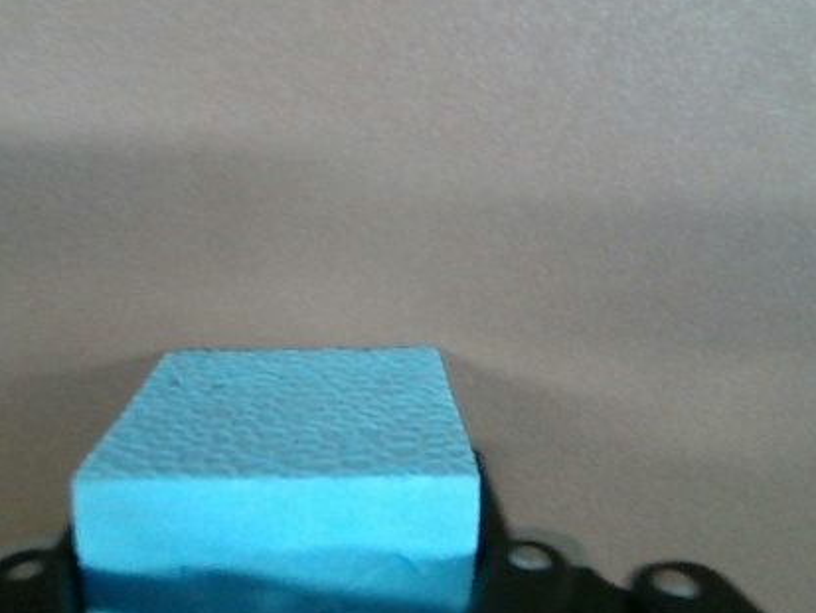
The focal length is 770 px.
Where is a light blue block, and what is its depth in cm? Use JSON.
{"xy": [277, 503], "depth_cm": 10.9}
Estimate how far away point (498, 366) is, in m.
0.17
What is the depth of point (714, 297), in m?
0.16
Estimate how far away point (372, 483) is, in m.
0.11
